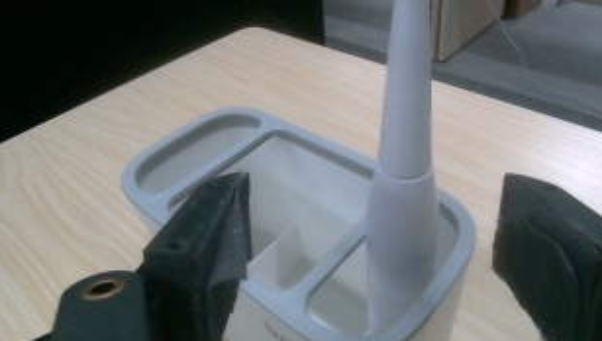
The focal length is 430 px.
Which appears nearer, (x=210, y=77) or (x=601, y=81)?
(x=210, y=77)

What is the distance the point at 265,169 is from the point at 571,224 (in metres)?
0.173

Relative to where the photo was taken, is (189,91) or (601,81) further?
(601,81)

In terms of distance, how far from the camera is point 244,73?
1.634 ft

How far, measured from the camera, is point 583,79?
1.617m

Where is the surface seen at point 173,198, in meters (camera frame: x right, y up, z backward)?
(-0.052, -0.012, -0.180)

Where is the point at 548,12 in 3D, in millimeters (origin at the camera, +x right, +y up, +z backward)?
(1274, 815, -2096)

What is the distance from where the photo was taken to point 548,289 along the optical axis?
76mm

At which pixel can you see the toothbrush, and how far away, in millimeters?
(404,114), 105 millimeters

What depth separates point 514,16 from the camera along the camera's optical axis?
2.085 m

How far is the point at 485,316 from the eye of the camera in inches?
9.39

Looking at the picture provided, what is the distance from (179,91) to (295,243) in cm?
28.8

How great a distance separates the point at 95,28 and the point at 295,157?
2.627ft

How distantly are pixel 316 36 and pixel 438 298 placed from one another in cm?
136.8

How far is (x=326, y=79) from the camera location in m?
0.470

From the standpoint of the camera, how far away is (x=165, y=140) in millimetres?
215

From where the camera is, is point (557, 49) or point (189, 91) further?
point (557, 49)

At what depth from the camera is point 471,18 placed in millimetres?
1804
